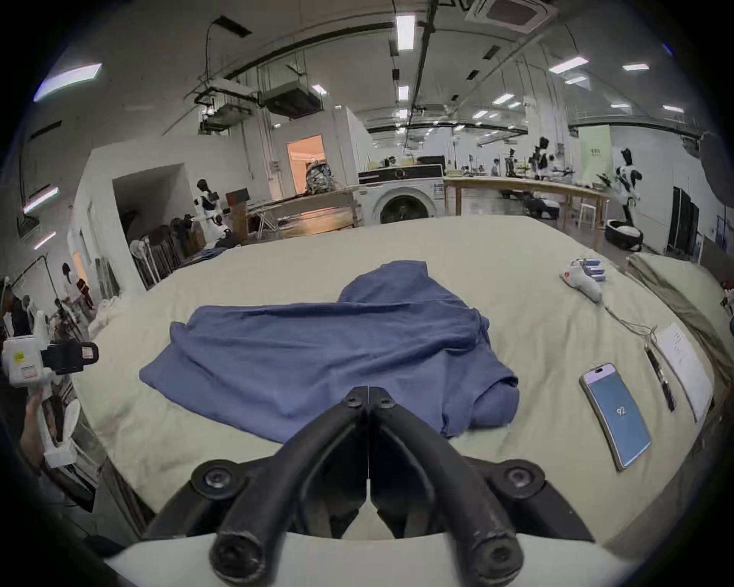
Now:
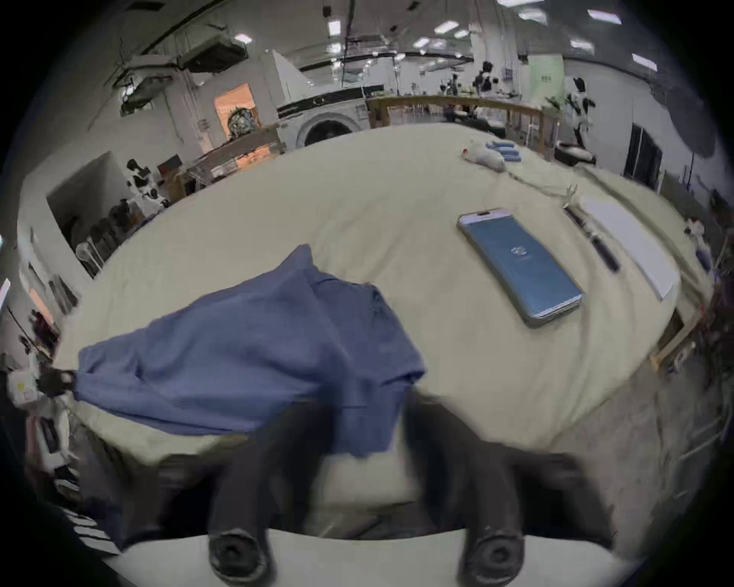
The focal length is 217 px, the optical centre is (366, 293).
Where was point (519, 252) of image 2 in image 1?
[621, 411]
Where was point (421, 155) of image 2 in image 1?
[526, 271]
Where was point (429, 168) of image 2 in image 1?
[541, 296]
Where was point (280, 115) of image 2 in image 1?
[360, 180]
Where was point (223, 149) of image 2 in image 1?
[299, 201]
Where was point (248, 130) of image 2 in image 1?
[326, 188]
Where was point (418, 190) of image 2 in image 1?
[542, 330]
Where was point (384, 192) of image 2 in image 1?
[514, 329]
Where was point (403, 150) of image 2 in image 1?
[505, 260]
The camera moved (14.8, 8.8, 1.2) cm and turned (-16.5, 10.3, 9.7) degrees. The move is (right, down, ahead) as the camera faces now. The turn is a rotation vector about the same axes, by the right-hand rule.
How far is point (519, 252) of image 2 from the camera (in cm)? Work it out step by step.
In image 1: (621, 411)
Lens distortion: too large to triangulate
Estimated depth ≈ 17.5 cm
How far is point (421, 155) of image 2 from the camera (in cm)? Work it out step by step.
In image 1: (526, 271)
Lens distortion: too large to triangulate
Estimated depth ≈ 43.3 cm
